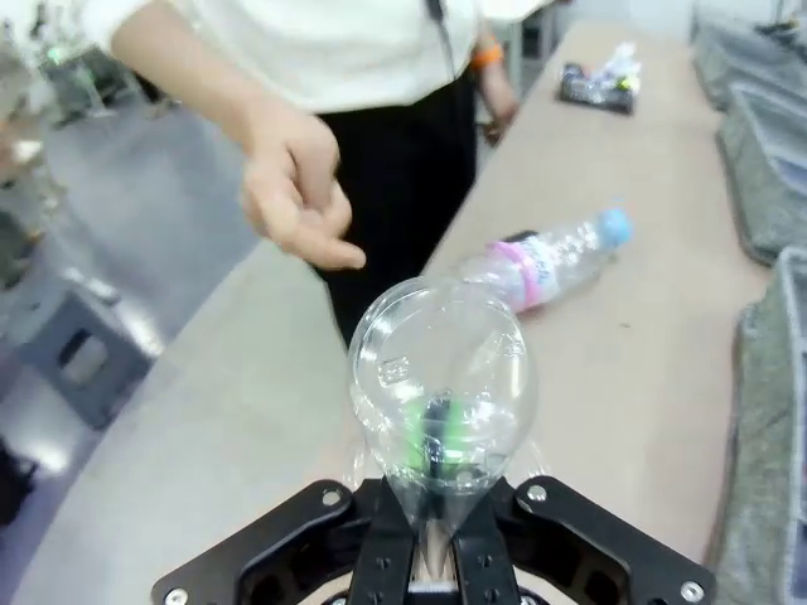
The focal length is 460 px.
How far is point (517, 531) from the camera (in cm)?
9.8
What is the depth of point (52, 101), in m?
3.468
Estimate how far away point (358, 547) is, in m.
0.101
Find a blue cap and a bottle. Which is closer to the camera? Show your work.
Blue cap: pixel (614, 223), depth ≈ 35.0 cm
Bottle: pixel (531, 267), depth ≈ 31.6 cm
Compare the depths: 31.6 < 35.0
Answer: bottle
